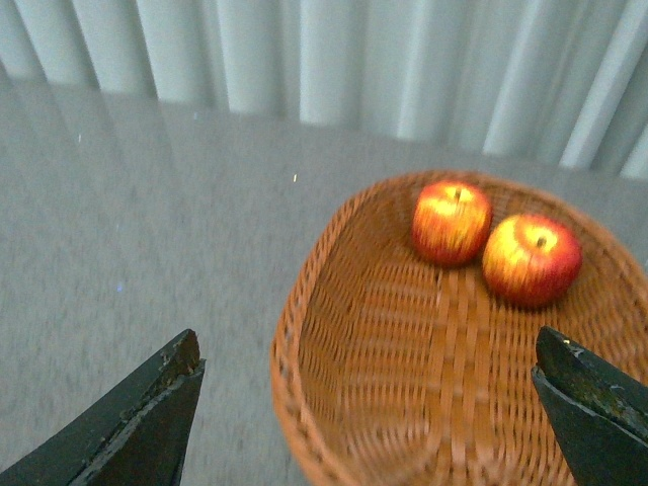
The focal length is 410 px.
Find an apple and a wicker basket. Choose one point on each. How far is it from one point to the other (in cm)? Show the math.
Apple: pixel (532, 260), depth ≈ 29.3 cm
Wicker basket: pixel (401, 365), depth ≈ 29.2 cm
Offset in the image plane ≈ 12.2 cm
Depth offset = 29.3 - 29.2 = 0.1 cm
Total distance = sqrt(offset in the image plane^2 + depth offset^2) = sqrt(12.2^2 + 0.1^2) = 12.2 cm
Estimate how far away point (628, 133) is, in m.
0.548
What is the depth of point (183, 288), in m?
0.370
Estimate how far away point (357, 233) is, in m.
0.355
